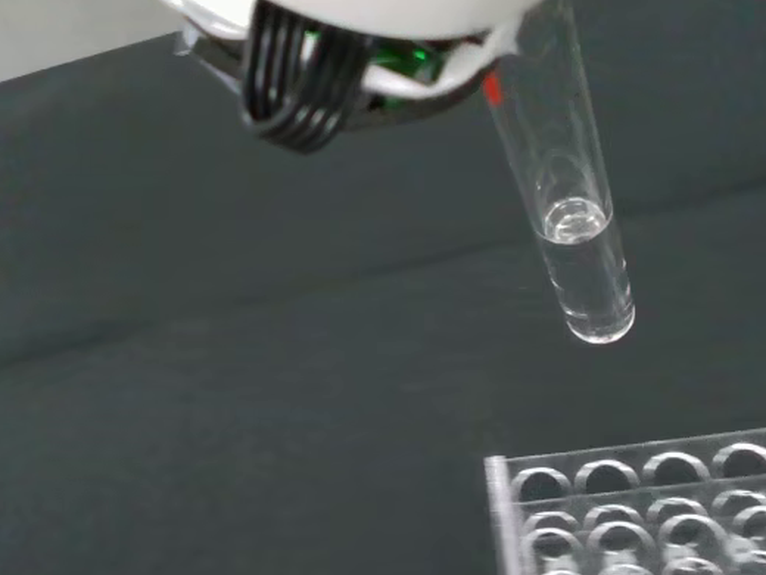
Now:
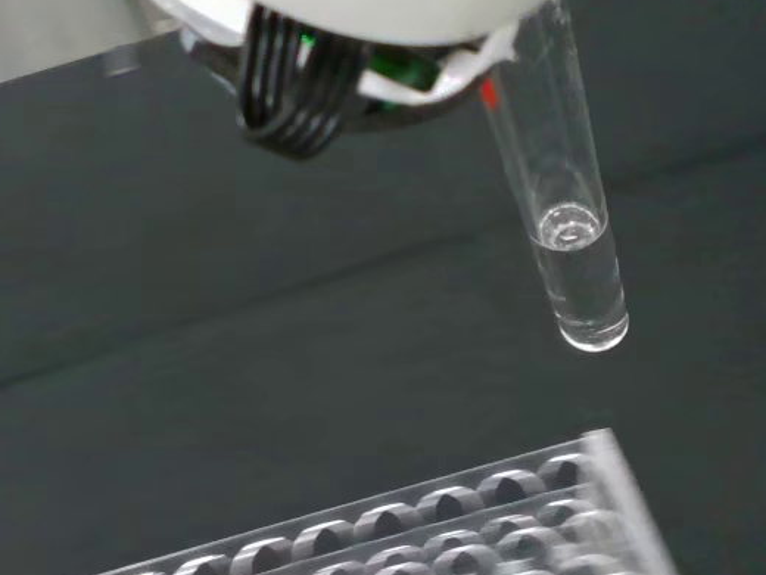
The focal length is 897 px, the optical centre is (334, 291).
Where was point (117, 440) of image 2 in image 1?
[546, 327]
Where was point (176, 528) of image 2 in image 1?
[625, 421]
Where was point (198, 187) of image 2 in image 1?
[609, 78]
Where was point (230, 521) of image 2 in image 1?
[688, 421]
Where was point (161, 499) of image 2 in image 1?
[604, 390]
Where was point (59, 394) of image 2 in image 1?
[478, 277]
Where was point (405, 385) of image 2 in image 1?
out of view
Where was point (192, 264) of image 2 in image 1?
[610, 157]
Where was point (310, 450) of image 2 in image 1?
out of view
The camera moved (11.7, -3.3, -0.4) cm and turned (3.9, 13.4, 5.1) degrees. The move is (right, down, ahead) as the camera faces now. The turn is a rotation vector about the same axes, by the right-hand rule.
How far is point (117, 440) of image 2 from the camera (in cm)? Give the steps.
Same point in image 1: (546, 327)
Lens distortion: small
Without the rotation = (546, 327) rotated by (-3.9, -13.4, -5.1) degrees = (338, 377)
Disparity in x = 338 − 117 = 221 px
Pixels from centre = 338 − 334 = 4 px
Depth = (focal length × move right − pixels from centre × move ahead) ÷ disparity = (897 × 11.7 − 4 × (-0.4)) ÷ 221 = (10494.9 − (-1.6)) ÷ 221 = 10496.5 ÷ 221 = 47.5 cm
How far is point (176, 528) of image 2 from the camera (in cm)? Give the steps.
Same point in image 1: (625, 421)
Lens distortion: small
Without the rotation = (625, 421) rotated by (-3.9, -13.4, -5.1) degrees = (420, 460)
Disparity in x = 420 − 176 = 244 px
Pixels from centre = 420 − 334 = 86 px
Depth = (focal length × move right − pixels from centre × move ahead) ÷ disparity = (897 × 11.7 − 86 × (-0.4)) ÷ 244 = (10494.9 − (-34.4)) ÷ 244 = 10529.3 ÷ 244 = 43.2 cm
